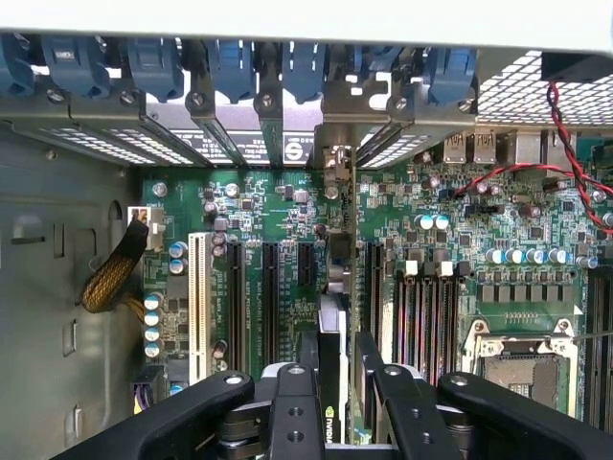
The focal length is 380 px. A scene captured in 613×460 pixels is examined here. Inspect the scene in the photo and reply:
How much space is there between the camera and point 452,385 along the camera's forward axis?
10.2 centimetres

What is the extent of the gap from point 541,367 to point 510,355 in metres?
0.022

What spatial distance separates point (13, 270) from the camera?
0.414ft

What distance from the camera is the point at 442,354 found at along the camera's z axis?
23.0cm

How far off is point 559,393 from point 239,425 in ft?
0.763

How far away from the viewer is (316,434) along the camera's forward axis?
7.7 centimetres

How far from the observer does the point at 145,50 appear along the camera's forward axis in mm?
95

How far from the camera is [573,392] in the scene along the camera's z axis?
237 mm

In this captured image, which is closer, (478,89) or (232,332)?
(478,89)

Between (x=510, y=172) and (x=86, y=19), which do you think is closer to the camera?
(x=86, y=19)

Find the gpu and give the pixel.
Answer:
(332, 320)

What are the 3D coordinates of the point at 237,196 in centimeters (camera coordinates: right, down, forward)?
(-4.0, -2.2, 22.1)

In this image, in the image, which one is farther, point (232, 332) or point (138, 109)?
point (232, 332)

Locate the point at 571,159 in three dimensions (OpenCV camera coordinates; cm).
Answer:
(8.4, -2.4, 11.8)

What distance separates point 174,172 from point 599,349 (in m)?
0.285

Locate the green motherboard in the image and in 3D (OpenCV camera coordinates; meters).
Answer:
(278, 206), at (-0.016, -0.016, 0.223)

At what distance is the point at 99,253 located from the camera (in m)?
0.185

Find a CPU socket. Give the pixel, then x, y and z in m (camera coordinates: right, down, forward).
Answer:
(522, 359), at (0.135, 0.078, 0.233)

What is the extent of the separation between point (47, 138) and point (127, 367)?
0.139 m

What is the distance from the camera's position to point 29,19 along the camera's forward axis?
0.069m
